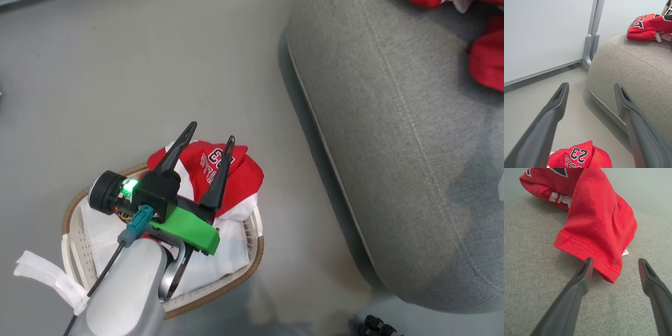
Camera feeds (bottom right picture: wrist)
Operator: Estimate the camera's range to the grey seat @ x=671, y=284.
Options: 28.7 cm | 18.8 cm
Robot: 18.8 cm
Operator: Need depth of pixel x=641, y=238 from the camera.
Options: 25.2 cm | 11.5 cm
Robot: 25.2 cm
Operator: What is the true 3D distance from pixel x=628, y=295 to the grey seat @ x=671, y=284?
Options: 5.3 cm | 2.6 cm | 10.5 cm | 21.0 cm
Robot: 10.5 cm
